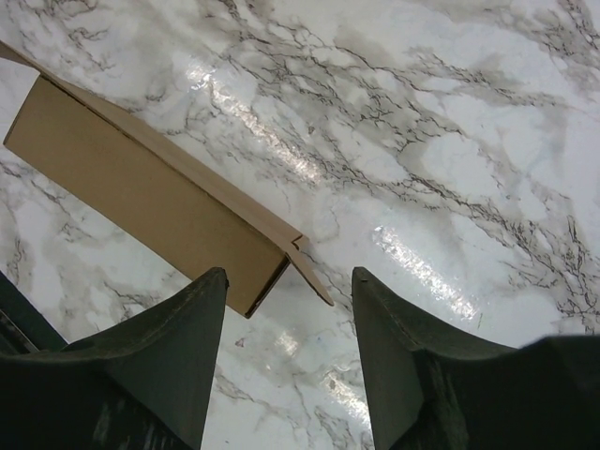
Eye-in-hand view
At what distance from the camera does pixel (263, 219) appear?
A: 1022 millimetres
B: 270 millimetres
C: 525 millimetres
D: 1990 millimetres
B
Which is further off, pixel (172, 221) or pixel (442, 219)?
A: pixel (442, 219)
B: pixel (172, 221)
A
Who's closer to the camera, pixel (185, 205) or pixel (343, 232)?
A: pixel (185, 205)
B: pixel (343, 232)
A
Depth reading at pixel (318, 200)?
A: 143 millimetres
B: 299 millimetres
B
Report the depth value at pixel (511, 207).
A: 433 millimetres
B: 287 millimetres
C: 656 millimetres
B
